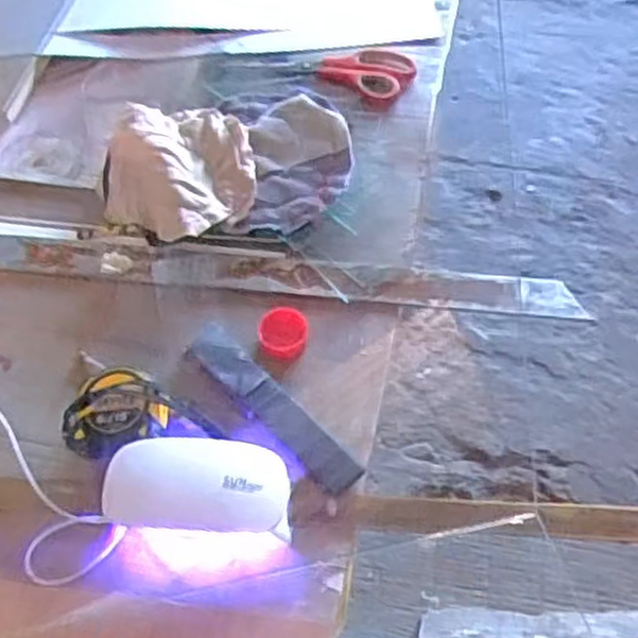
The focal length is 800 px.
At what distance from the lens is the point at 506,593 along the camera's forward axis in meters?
1.293

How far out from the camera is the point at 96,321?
0.684 meters

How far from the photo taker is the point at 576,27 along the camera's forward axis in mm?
2127

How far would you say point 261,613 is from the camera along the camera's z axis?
0.538 meters

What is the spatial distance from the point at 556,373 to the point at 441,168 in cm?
56.6

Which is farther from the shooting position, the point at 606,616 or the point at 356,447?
the point at 606,616

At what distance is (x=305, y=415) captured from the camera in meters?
0.626

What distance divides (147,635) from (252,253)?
33.3cm

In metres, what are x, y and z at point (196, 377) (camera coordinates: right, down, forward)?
(-0.100, 0.048, 0.653)

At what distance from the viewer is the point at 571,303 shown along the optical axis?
2.253ft

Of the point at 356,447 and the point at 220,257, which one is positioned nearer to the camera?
the point at 356,447

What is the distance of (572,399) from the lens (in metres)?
1.511

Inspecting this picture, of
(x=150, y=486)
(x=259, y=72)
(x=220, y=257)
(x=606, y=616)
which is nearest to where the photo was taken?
(x=150, y=486)

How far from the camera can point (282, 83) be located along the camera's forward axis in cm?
83.8

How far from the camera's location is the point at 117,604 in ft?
1.812

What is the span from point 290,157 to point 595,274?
109.0 cm

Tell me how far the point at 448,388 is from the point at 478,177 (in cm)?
55.3

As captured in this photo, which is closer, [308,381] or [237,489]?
[237,489]

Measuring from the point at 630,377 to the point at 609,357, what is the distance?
55 mm

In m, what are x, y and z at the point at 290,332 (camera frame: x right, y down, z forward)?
(-0.024, 0.012, 0.666)

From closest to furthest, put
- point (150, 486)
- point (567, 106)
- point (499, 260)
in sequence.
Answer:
point (150, 486) → point (499, 260) → point (567, 106)

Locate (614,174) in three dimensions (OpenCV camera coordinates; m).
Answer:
(0.664, -0.324, 1.819)

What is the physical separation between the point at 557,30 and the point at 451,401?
3.790 feet
